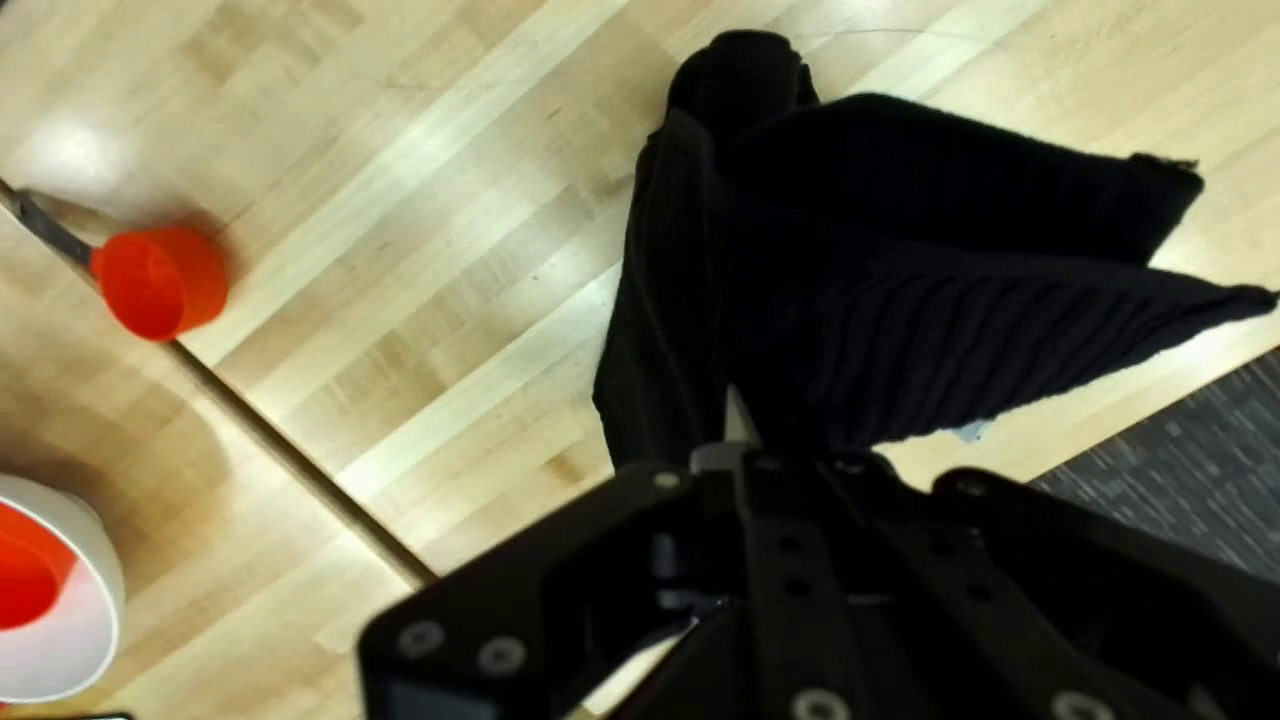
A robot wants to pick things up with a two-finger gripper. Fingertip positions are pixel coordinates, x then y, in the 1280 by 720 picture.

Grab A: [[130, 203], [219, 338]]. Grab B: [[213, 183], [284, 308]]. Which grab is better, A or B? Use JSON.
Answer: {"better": "A", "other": "misses"}

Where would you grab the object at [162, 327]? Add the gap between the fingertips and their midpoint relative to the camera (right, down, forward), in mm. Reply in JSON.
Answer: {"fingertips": [[120, 211], [214, 338]], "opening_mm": 84, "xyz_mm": [-276, -50, 427]}

